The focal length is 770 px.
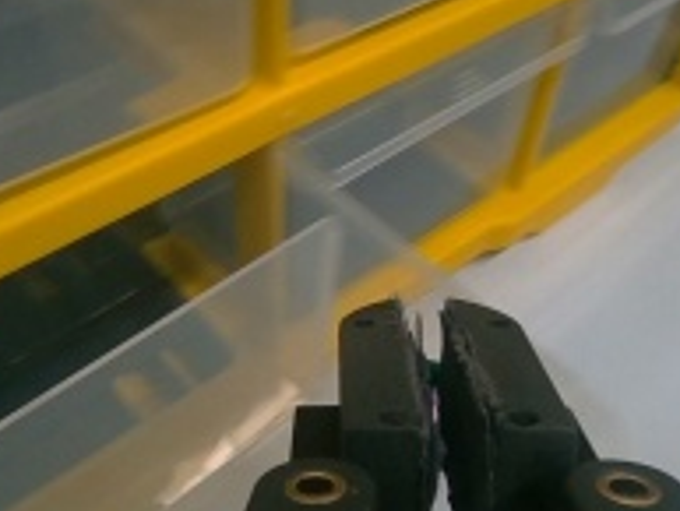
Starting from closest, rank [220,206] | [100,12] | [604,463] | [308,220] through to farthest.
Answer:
1. [604,463]
2. [100,12]
3. [308,220]
4. [220,206]

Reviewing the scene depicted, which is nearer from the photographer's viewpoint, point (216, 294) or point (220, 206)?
point (216, 294)

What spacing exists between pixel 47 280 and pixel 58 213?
117 millimetres

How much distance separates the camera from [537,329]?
28.5 centimetres

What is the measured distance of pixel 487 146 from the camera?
0.890 feet

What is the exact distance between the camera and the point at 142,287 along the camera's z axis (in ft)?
0.83

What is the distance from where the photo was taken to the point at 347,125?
0.19 meters

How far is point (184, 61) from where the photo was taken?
152 mm

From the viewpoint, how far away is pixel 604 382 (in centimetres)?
27.0

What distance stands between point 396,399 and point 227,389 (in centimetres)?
10.8

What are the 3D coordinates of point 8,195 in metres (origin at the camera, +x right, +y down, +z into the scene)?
(-0.060, -0.011, 0.140)

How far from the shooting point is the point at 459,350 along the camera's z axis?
0.320 feet

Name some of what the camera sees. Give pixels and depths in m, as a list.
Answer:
- drawer [139,407]: 0.161 m

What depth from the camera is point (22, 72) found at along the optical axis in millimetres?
130

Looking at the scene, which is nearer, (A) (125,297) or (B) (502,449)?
(B) (502,449)

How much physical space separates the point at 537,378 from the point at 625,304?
0.23 m

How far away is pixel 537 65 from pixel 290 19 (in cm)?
9.6

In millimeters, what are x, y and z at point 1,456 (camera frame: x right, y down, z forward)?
(-60, 36, 135)
